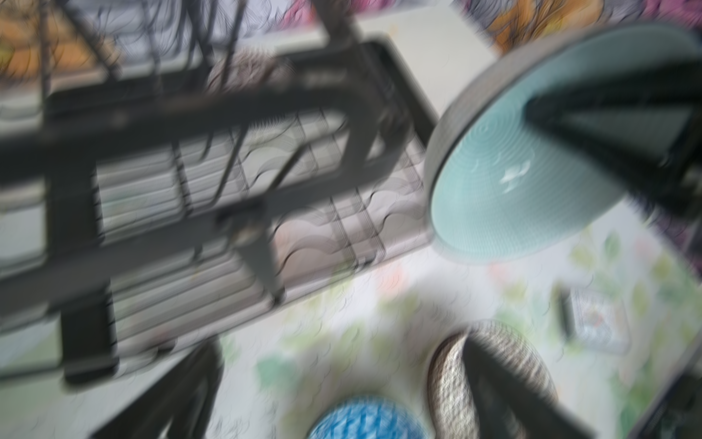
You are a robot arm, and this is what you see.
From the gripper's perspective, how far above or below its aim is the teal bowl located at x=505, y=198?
up 2.2 cm
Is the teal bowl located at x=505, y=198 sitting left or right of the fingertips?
right
